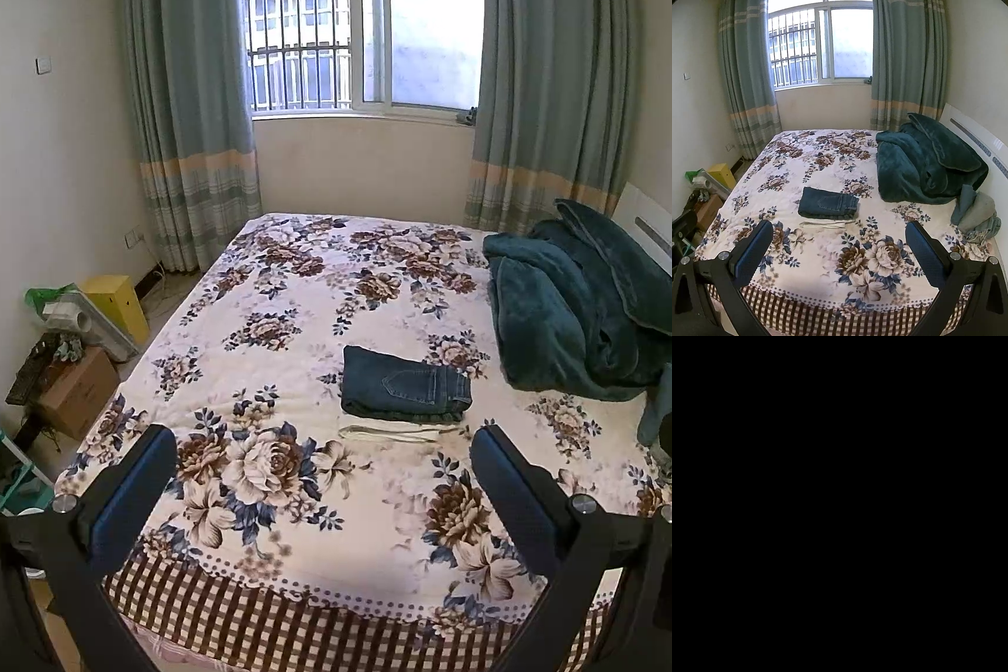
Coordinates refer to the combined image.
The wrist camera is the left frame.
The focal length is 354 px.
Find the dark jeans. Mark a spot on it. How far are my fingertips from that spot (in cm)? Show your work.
Where the fingertips would meet: at (321, 411), depth ≈ 13.1 cm
Dark jeans: at (405, 389), depth ≈ 76.4 cm
Forward = object depth - fingertip depth = 76.4 - 13.1 = 63.3 cm
Right of the fingertips ≈ 18.4 cm
Down from the fingertips ≈ 12.2 cm
Total distance = √(forward² + right² + down²) = √(63.3² + 18.4² + 12.2²) = 67.0 cm
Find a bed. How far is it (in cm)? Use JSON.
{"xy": [295, 306], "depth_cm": 112.7}
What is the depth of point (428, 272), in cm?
125.7
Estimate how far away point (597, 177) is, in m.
1.250
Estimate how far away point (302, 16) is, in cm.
134.9
